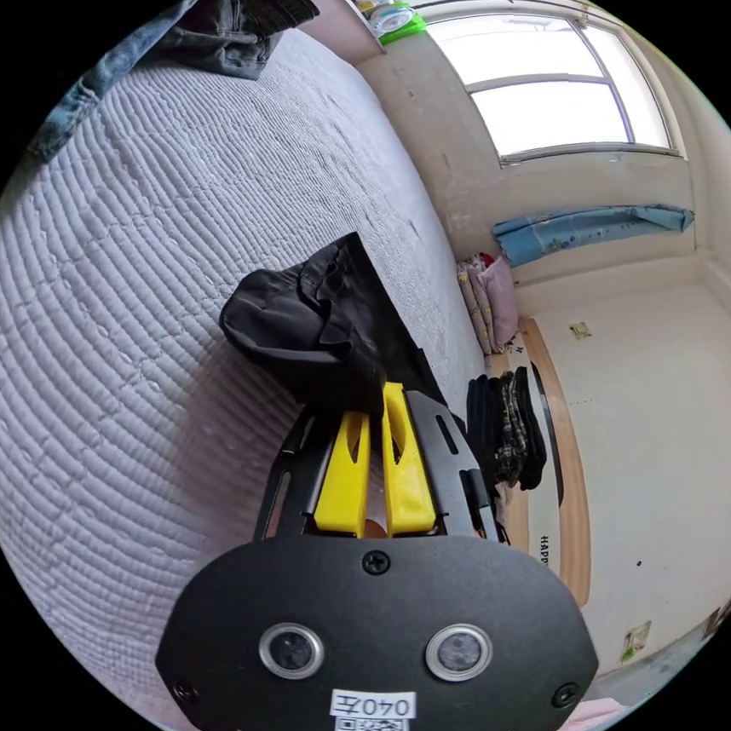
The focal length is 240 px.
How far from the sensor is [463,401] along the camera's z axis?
840 millimetres

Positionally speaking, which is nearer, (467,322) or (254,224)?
(254,224)

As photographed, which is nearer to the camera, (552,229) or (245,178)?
(245,178)

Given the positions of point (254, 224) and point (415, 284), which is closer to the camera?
point (254, 224)

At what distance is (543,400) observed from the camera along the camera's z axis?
1.43m

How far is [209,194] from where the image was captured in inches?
5.55

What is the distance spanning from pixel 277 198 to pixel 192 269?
0.469 ft

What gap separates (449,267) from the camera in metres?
1.36

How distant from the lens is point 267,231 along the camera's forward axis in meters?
0.19

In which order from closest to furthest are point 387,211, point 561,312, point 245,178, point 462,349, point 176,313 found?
1. point 176,313
2. point 245,178
3. point 387,211
4. point 462,349
5. point 561,312

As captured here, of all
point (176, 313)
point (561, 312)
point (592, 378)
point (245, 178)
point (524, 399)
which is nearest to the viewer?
point (176, 313)

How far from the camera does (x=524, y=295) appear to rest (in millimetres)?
1970

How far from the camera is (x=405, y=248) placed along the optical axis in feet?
1.99

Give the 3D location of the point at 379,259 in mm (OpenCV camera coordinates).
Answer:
(24, -196, 419)

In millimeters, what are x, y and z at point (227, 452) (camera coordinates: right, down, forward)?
(-84, 52, 127)

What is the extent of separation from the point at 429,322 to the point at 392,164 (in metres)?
0.73

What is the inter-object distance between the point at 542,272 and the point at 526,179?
33.75 inches

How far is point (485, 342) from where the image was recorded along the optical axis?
70.16 inches

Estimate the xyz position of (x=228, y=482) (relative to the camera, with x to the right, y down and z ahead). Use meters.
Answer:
(-0.084, 0.069, 0.121)

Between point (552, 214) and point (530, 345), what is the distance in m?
1.18

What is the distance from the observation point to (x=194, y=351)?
12.3 cm

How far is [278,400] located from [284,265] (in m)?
0.12

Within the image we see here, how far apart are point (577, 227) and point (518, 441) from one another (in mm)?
1923
